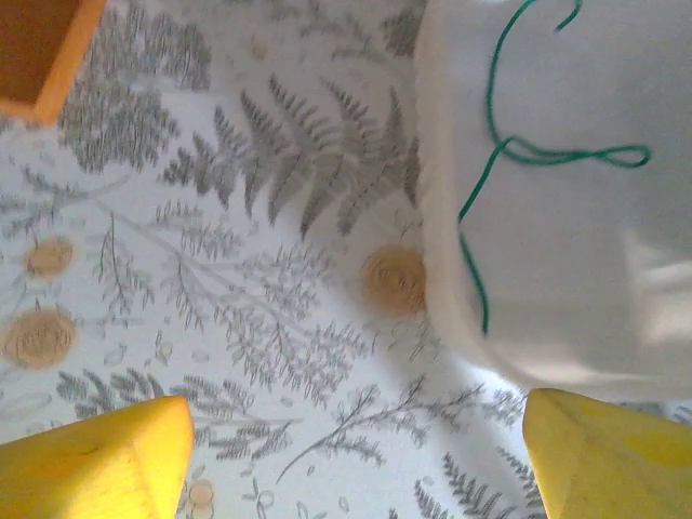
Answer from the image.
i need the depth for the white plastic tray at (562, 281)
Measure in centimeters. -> Depth: 24.1 cm.
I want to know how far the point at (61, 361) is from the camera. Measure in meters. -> The depth is 0.194 m.
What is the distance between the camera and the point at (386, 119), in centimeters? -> Estimated at 25.1 cm.
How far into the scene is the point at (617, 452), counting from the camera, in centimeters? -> The depth is 6.4 cm.
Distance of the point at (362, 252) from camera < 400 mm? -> yes
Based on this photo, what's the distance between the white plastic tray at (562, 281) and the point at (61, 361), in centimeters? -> Around 26.4 cm, point to point.
